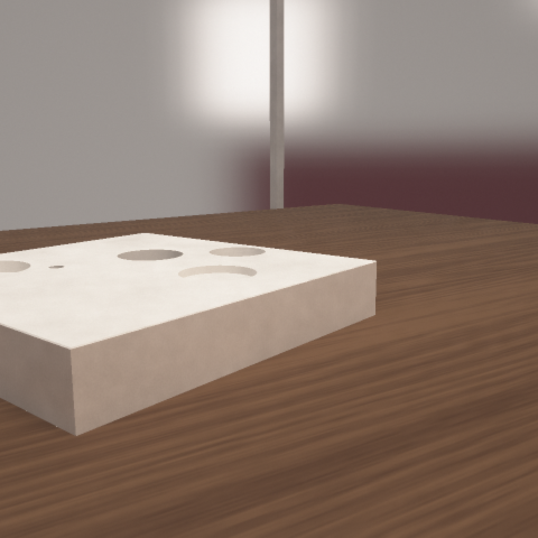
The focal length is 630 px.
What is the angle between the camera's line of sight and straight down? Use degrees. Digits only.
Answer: 79
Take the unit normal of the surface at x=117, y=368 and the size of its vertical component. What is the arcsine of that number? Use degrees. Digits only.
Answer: 0
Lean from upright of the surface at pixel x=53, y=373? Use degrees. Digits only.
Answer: 0
